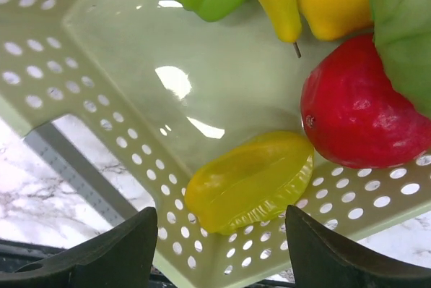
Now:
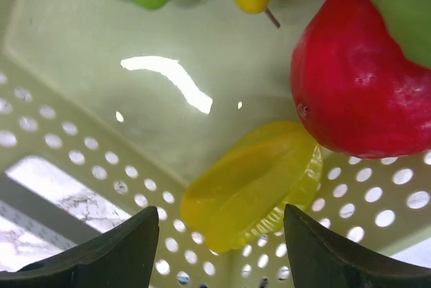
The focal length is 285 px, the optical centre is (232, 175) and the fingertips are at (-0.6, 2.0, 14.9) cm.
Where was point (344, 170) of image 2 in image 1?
[327, 179]
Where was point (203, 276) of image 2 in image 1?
[193, 251]
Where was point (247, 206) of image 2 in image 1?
[242, 197]
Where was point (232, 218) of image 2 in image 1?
[227, 205]
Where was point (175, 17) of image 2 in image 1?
[218, 34]
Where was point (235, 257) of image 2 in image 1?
[221, 242]
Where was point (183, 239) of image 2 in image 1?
[181, 216]
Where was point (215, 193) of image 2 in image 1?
[216, 182]
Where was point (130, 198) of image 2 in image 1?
[142, 170]
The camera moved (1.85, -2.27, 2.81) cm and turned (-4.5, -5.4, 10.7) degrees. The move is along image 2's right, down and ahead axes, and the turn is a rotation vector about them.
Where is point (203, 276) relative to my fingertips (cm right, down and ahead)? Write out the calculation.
In image 1: (193, 251)
Lens distortion: small
With the camera's turn undone = (193, 251) rotated by (4.5, 5.4, -10.7) degrees = (233, 230)
Disparity in y = 230 - 276 = -46 px
Pixels from centre = 230 - 175 = 55 px
Depth = (focal length * move down - pixels from centre * move ahead) / disparity = (285 * (-2.27) - 55 * 2.81) / (-46) = (-646.95 - 154.55) / (-46) = -801.5 / (-46) = 17.4 cm
Right of the camera = (x - centre x) * depth / focal length = (203 - 232) * 17.4 / 285 = -1.8 cm
Down from the camera = (y - centre y) * depth / focal length = (276 - 175) * 17.4 / 285 = 6.2 cm
From the fingertips = (right, down, depth) - fingertips = (-1.8, 6.2, 17.4) - (-0.6, 2.0, 14.9) = (-1.2, 4.2, 2.5) cm
Between the fingers? no
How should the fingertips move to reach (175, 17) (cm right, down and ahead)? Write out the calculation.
In image 1: (218, 34)
Lens distortion: small
With the camera's turn undone = (218, 34) rotated by (4.5, 5.4, -10.7) degrees = (216, 9)
Disparity in x = 216 - 175 = 41 px
Pixels from centre = 216 - 232 = -16 px
Depth = (focal length * move right - pixels from centre * move ahead) / disparity = (285 * 1.85 - (-16) * 2.81) / 41 = (527.25 - (-44.96)) / 41 = 572.21 / 41 = 14.0 cm
Right of the camera = (x - centre x) * depth / focal length = (175 - 232) * 14.0 / 285 = -2.8 cm
Down from the camera = (y - centre y) * depth / focal length = (17 - 175) * 14.0 / 285 = -7.8 cm
From the fingertips = (right, down, depth) - fingertips = (-2.8, -7.8, 14.0) - (-0.6, 2.0, 14.9) = (-2.2, -9.8, -0.9) cm
Between the fingers? no
